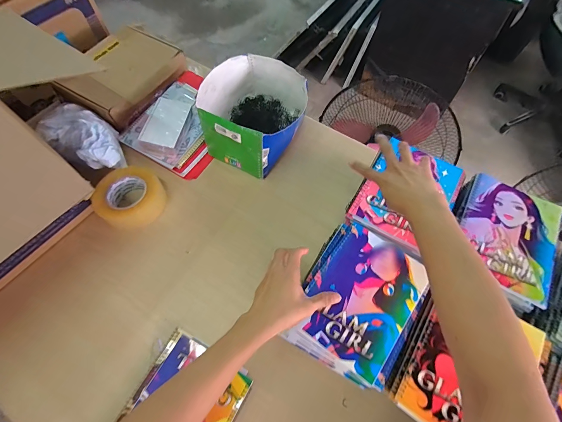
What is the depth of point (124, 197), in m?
0.59
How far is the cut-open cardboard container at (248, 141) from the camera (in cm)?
70.3
